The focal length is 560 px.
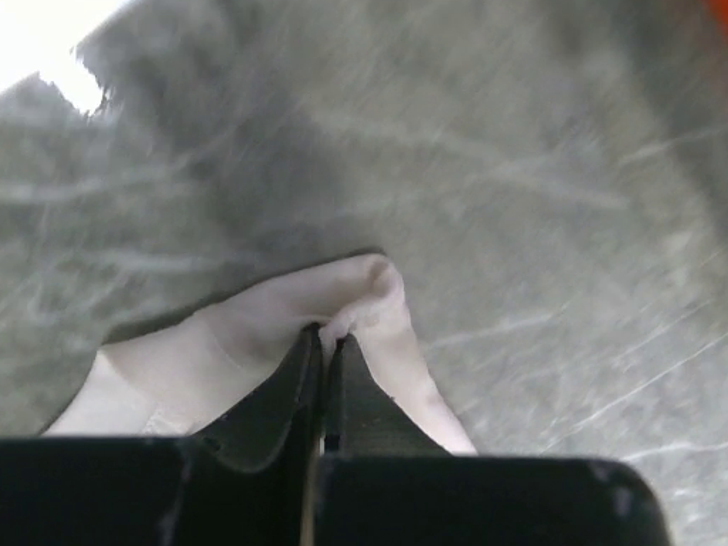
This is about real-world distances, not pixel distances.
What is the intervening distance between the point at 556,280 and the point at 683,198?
4.3 cm

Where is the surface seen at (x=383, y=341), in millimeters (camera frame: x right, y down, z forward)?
(5, 19, 158)

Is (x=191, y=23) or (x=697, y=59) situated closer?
(x=191, y=23)

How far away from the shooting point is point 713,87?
5.68 inches

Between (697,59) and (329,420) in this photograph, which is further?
(697,59)

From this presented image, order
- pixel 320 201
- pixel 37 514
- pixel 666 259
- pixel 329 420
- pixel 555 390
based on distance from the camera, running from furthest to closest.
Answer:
pixel 555 390 > pixel 666 259 > pixel 320 201 > pixel 329 420 > pixel 37 514

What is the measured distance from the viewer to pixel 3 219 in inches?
4.64

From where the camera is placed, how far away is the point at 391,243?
0.146 meters

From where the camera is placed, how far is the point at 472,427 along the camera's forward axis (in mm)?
194

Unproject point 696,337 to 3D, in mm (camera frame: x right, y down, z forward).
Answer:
(118, 23, 198)

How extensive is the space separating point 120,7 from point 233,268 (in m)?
0.061

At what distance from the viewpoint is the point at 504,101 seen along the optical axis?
0.433 ft

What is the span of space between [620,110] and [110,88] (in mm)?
120

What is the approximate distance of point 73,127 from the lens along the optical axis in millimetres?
112

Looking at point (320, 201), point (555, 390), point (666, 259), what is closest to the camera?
point (320, 201)

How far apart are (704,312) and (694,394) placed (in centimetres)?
4.4

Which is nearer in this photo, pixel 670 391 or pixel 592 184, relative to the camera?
pixel 592 184

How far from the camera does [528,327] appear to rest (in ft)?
0.574

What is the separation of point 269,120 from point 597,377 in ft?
0.479

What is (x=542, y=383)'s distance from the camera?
0.191 m

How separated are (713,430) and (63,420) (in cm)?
24.7

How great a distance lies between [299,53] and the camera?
4.53 inches

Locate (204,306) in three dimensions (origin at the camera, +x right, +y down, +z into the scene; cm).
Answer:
(-4.1, 0.9, 14.2)
